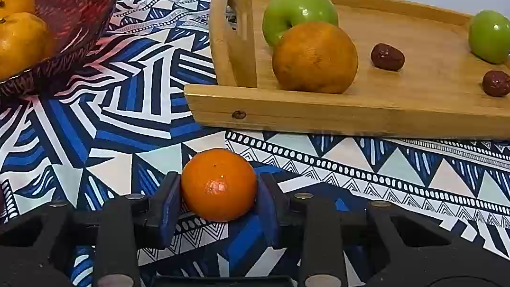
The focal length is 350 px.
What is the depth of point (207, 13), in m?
0.372
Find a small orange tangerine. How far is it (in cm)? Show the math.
Location: (218, 185)
Edges: (219, 148), (219, 222)
Size in pixels = 222 - 148 = 74 px
Real size ≈ 3.2 cm
Depth = focal length * real size / size in pixels = 350 * 3.2 / 74 = 15.1 cm
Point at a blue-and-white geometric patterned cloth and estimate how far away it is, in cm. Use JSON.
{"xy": [138, 100], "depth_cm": 23.6}
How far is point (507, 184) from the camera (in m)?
0.168
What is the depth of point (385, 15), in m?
0.382
